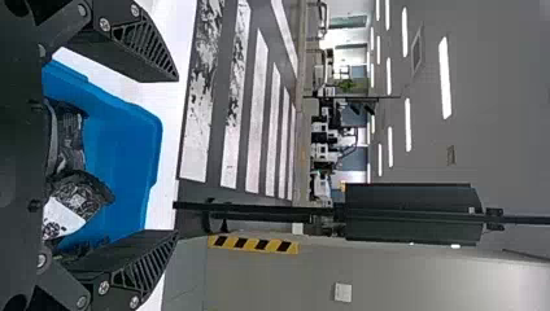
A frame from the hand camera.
Operator: Range to the point at (231, 218)? No need to be exact. Tell me briefly.
Robot: Maybe 2.6m.
Operator: Which is nearer to the camera, would you say: the point at (279, 35) or the point at (288, 261)? Answer in a sentence.
Robot: The point at (288, 261) is closest.
Operator: Given 3.7m, is the point at (305, 105) nearer the camera than that? Write 1 for yes and 0 for no.
Robot: 0
Operator: What's the camera's distance to the point at (92, 169)? No need to be exact. Answer in a sentence.
Robot: That's 0.5m.
Operator: how far away is the point at (291, 84) from the camera in this shot
No need to be exact. Tell me briefly.
Robot: 6.4m, roughly.
Operator: i need the depth for the point at (520, 145)
No need to be exact. Answer in a sentence.
Robot: It's roughly 2.5m from the lens.
